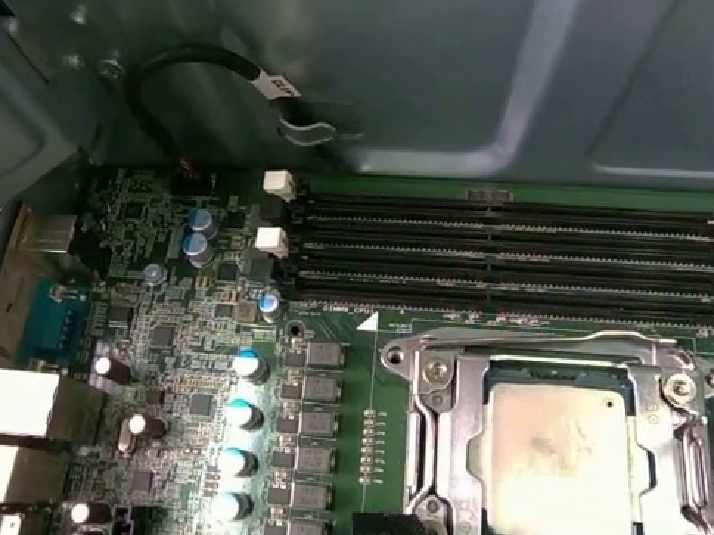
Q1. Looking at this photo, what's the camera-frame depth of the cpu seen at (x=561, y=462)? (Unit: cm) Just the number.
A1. 16.0

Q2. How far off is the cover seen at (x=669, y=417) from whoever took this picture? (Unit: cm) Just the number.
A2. 16.3

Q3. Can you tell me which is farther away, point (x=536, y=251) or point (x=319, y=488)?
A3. point (x=536, y=251)

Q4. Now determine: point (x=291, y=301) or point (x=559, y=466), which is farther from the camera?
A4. point (x=291, y=301)

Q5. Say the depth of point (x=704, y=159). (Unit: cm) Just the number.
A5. 18.3

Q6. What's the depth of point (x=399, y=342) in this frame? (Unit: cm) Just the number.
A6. 18.1

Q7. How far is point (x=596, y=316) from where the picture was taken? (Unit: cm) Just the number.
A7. 18.0

